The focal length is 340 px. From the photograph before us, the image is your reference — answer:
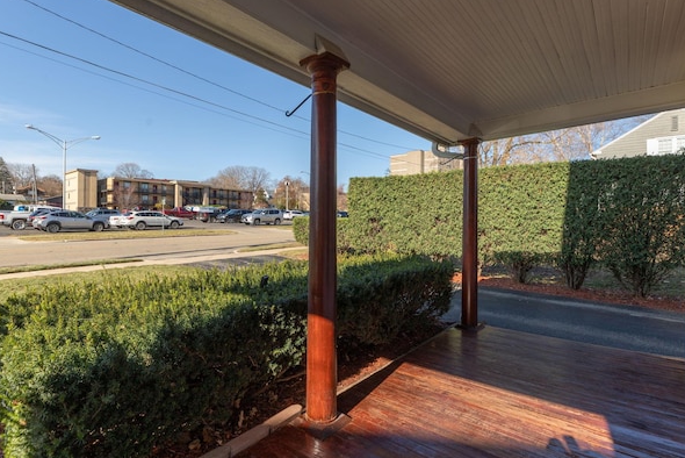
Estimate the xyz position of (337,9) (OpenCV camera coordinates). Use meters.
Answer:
(-0.03, -1.25, 1.97)

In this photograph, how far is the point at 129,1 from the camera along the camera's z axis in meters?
1.61

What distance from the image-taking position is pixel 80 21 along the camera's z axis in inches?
134

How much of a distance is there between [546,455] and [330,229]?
1768 millimetres

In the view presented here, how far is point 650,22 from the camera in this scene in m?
2.15

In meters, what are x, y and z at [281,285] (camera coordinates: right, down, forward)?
(-0.49, 0.45, 2.74)

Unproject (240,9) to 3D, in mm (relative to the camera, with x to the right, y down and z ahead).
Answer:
(-497, -1071, 1683)

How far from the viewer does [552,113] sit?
12.3ft

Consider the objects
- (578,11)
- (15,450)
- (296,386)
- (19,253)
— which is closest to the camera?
(15,450)

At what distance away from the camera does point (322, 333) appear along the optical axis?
2166 mm

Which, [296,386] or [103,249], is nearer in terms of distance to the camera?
[296,386]

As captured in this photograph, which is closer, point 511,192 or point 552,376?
point 552,376

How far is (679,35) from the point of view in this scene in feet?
7.56

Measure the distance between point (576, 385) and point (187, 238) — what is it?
1749cm

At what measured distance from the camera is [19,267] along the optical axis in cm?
819

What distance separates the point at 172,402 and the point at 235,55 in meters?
1.93

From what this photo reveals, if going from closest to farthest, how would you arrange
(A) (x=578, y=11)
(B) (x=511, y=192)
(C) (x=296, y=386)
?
(A) (x=578, y=11) → (C) (x=296, y=386) → (B) (x=511, y=192)

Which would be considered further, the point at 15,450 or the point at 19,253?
the point at 19,253

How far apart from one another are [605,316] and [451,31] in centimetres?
496

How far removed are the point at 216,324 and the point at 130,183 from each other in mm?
56138

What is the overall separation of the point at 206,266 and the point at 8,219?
22968 millimetres

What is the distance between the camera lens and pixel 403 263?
399 centimetres

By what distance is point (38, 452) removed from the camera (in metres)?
1.30
